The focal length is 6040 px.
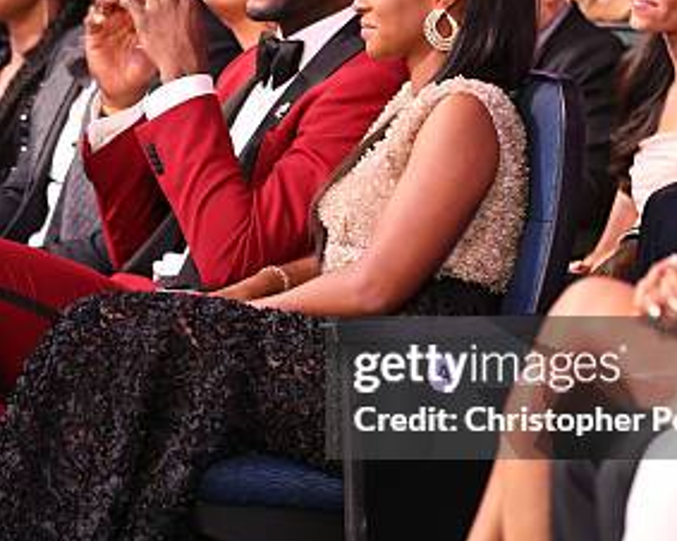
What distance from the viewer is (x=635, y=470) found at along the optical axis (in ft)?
25.2

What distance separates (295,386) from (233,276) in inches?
31.9

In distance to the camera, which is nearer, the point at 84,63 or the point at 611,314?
the point at 611,314

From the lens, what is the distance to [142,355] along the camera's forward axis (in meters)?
9.58

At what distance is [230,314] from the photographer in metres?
9.69

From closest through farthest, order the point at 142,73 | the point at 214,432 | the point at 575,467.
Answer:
1. the point at 575,467
2. the point at 214,432
3. the point at 142,73

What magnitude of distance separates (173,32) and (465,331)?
145cm

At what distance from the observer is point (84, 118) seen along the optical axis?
39.3ft

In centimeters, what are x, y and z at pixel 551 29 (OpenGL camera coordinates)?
(42, 48, -1202)

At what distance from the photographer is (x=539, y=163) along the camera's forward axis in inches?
383

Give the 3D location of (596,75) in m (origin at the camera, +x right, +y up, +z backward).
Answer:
(0.51, 0.38, -11.89)

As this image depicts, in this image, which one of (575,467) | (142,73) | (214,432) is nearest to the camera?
(575,467)

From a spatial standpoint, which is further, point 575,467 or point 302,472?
point 302,472

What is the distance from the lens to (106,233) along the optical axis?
1127 centimetres

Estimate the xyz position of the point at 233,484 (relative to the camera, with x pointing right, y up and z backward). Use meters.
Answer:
(-0.17, -0.34, -9.58)

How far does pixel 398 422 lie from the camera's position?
9.35m

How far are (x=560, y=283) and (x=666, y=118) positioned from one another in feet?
5.63

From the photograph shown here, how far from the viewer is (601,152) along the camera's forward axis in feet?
38.8

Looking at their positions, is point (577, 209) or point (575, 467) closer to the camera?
point (575, 467)

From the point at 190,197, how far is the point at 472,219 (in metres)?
0.80

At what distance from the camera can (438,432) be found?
935cm

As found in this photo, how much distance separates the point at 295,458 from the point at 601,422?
56.8 inches

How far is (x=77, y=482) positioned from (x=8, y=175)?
2.92 meters
